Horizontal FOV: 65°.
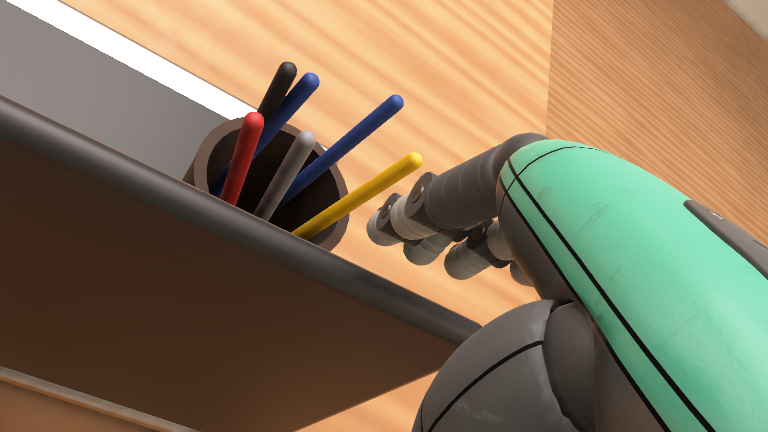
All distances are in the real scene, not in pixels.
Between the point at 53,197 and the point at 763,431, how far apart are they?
0.209 metres

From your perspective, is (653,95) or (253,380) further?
(653,95)

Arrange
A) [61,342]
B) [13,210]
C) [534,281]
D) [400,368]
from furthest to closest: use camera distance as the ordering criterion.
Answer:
[61,342] → [400,368] → [13,210] → [534,281]

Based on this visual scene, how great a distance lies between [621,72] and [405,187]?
2623 mm

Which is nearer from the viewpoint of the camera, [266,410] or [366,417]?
[266,410]

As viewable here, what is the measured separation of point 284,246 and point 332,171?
181 millimetres

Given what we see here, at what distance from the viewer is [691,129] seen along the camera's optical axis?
121.80 inches

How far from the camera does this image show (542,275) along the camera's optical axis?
109mm

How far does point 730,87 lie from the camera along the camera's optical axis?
12.216 feet

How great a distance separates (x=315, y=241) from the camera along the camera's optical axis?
396 mm

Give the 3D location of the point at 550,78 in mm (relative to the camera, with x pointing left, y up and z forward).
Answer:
(-690, 570, 2517)

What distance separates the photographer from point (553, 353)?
95 mm

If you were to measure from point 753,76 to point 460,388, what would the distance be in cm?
478.8

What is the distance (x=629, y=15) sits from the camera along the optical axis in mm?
3333

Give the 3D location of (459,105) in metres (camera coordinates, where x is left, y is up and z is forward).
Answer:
(-0.097, 0.143, 0.784)

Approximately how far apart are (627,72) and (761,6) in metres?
2.355

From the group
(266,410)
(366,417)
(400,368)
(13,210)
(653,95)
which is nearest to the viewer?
(13,210)

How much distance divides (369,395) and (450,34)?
65.0 centimetres

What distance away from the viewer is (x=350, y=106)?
67.0cm

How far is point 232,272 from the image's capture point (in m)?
0.227

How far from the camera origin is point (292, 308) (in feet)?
0.796

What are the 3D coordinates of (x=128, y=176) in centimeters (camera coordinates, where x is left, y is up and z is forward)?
(8.2, 1.3, 19.5)

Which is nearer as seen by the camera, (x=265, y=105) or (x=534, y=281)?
(x=534, y=281)
